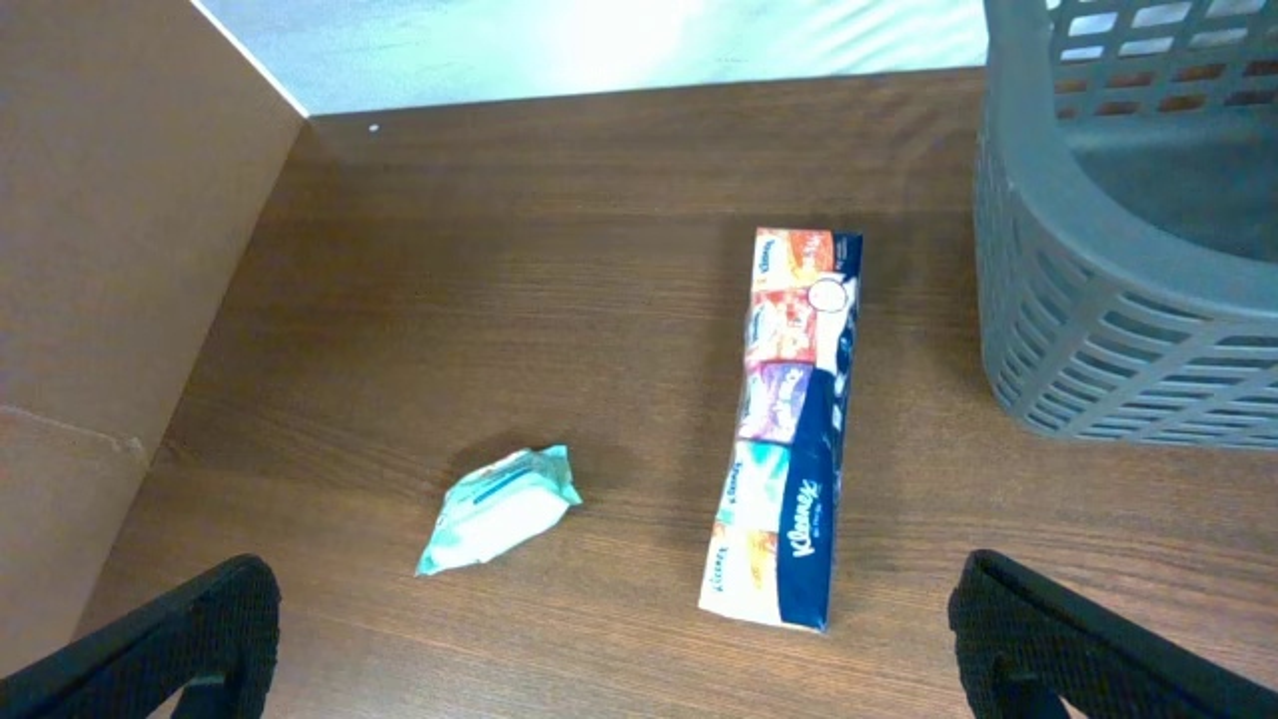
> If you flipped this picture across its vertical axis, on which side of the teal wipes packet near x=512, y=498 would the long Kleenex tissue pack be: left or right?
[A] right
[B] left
B
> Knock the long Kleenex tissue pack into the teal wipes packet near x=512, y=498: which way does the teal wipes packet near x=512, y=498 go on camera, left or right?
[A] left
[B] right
A
